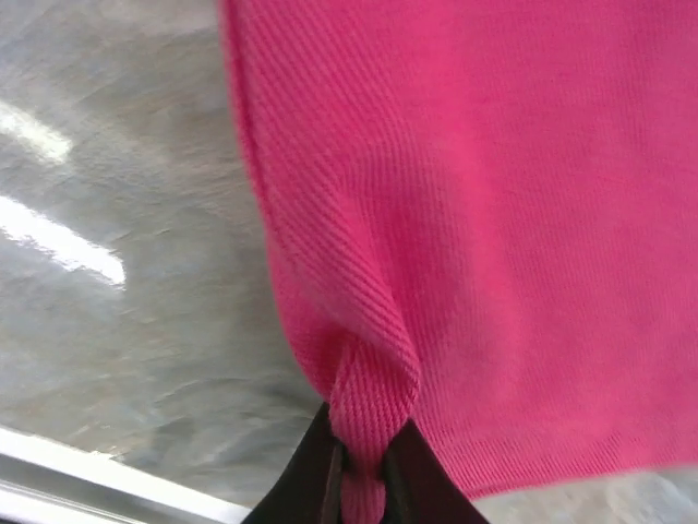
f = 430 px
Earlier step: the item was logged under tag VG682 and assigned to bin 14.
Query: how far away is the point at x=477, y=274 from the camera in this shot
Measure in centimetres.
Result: 9.9 centimetres.
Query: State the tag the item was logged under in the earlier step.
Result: The item was logged under tag VG682.
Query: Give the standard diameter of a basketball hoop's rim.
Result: 18 inches (about 46 cm)
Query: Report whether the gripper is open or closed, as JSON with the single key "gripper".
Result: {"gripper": "closed"}
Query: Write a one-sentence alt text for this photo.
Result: Dark gripper fingers pinch the edge of a bright pink ribbed fabric above a shiny grey surface.
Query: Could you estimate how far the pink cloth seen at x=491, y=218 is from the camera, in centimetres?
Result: 10.0 centimetres.
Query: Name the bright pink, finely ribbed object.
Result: It is a piece of ribbed fabric, such as a cloth or garment.
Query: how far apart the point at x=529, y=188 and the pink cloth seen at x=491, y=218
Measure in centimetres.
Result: 1.2 centimetres.
